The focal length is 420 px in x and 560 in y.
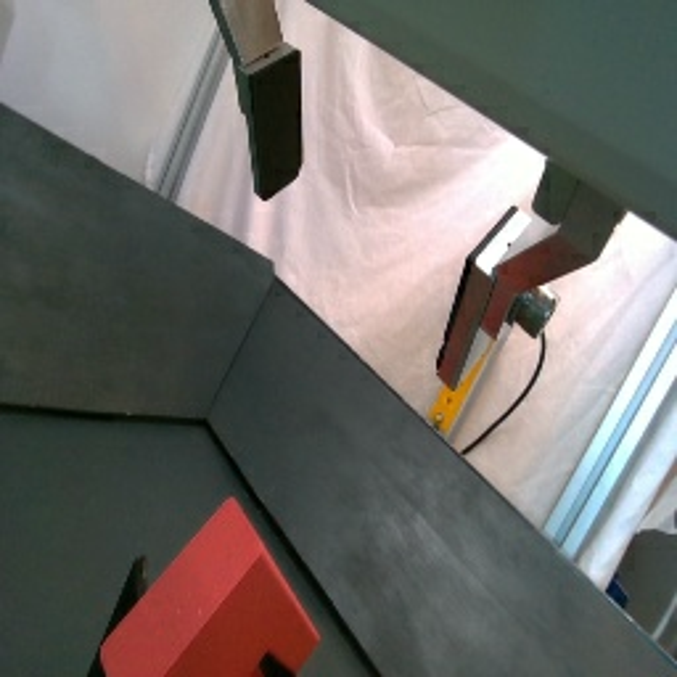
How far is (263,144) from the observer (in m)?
0.145

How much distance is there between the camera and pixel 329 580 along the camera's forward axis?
1.358ft

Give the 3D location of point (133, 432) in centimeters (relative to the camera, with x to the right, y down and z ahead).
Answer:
(-20.7, 7.2, 43.4)

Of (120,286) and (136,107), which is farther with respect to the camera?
(136,107)

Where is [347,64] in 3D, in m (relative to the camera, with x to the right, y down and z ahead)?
(0.033, -0.402, 0.797)

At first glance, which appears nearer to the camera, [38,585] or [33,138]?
[38,585]

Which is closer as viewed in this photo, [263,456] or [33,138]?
[33,138]

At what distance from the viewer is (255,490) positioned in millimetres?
469

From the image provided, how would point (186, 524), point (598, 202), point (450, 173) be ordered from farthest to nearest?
point (450, 173), point (186, 524), point (598, 202)

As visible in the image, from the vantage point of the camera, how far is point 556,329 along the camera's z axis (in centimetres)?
54.2

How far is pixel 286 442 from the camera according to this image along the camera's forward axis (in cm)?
50.2

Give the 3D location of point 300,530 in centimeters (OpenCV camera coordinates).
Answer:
(-3.2, 15.2, 44.2)

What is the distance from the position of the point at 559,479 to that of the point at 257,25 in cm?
53.3

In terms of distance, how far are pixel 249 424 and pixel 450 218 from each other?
1.275 ft

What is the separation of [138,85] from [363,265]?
63.9cm

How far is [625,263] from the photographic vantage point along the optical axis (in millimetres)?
518

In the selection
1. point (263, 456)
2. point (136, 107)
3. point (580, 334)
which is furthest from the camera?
point (136, 107)

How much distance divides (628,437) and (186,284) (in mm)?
540

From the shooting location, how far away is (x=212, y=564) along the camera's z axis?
16.2 cm

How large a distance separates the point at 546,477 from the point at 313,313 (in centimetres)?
35.5

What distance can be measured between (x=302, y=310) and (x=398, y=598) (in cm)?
33.2

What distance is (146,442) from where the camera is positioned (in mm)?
435

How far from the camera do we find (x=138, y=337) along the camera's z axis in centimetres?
45.8
